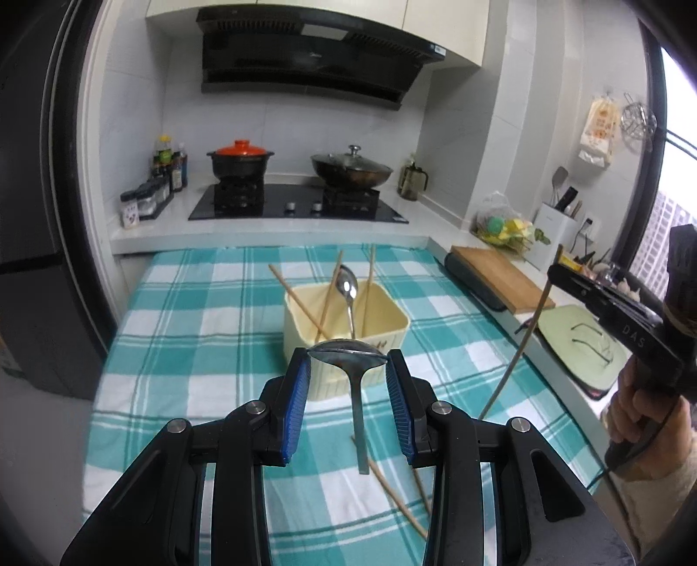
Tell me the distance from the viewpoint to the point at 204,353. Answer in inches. 15.6 inches
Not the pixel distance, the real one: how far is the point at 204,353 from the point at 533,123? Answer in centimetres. 127.2 centimetres
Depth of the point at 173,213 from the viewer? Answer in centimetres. 70.7 centimetres
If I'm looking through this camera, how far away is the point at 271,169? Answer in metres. 1.097 metres
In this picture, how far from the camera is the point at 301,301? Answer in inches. 15.6 inches
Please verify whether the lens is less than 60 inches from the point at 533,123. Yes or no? yes
